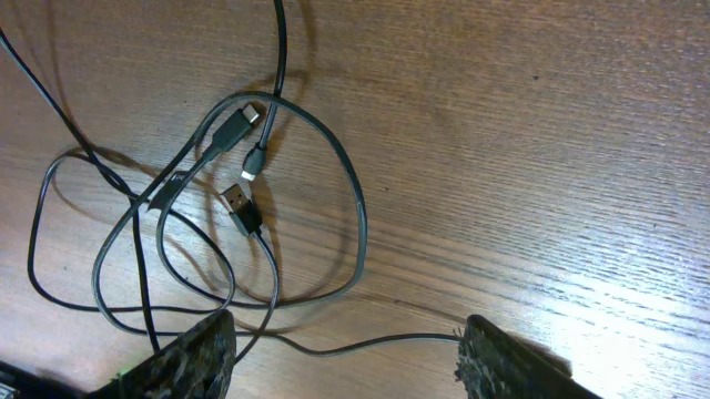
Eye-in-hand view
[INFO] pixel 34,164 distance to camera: 27.2 centimetres
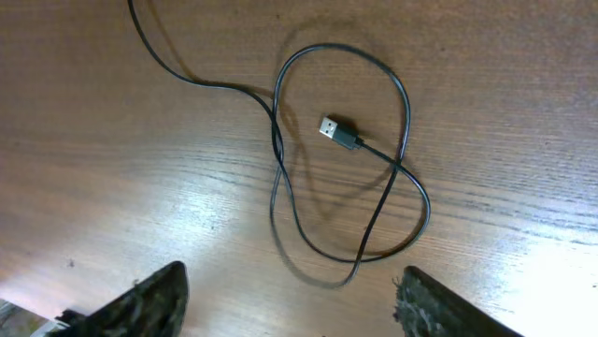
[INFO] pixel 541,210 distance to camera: 19.6 centimetres
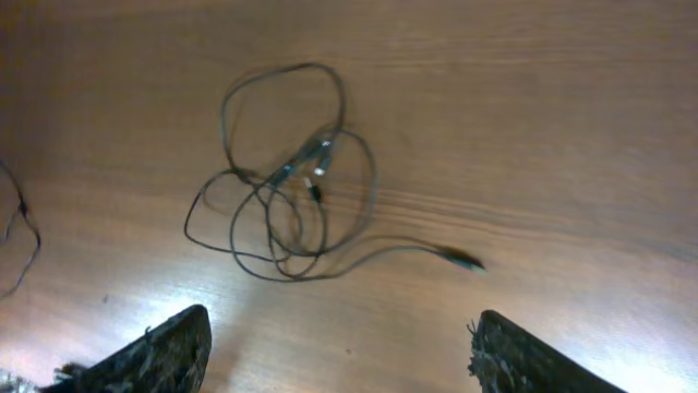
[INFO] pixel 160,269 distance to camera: 53.3 centimetres
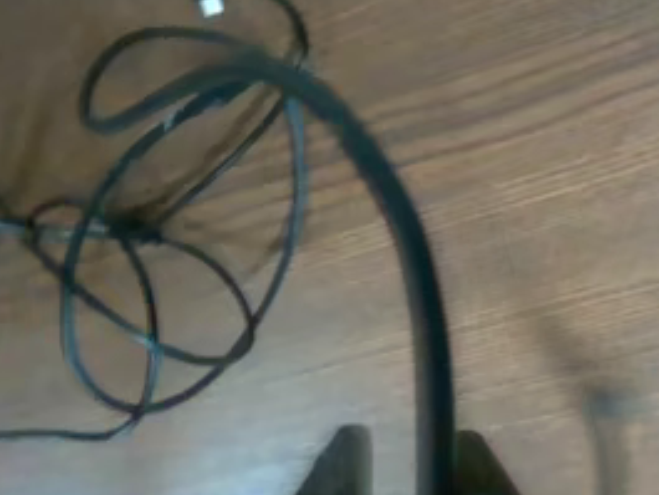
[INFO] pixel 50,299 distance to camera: 41.6 centimetres
